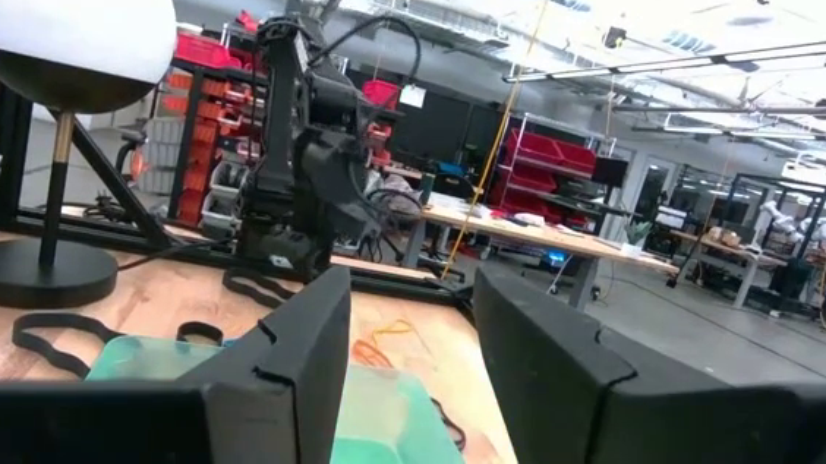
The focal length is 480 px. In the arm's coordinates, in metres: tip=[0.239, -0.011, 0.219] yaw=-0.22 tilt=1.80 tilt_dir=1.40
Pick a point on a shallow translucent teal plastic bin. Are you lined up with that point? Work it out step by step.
Shallow translucent teal plastic bin: pixel (388, 428)
Going straight down, the gripper lands: below the image
Offset right in the image ≈ 0.062 m
Offset up in the image ≈ 0.290 m
Image right, in the arm's axes = (cos(yaw), sin(yaw)) = (cos(-0.22), sin(-0.22)) = (0.976, -0.218)
Image up, in the arm's axes = (-sin(yaw), cos(yaw)) = (0.218, 0.976)
Move = offset right × image right + offset up × image up = 0.062 × (0.976, -0.218) + 0.290 × (0.218, 0.976) = (0.124, 0.270) m
Goal = tip + move = (0.239, -0.011) + (0.124, 0.270) = (0.363, 0.259) m
Length of the move = √(0.124² + 0.270²) = 0.297 m
Lined up (within 0.02 m)? 0.297 ≥ 0.02, so no
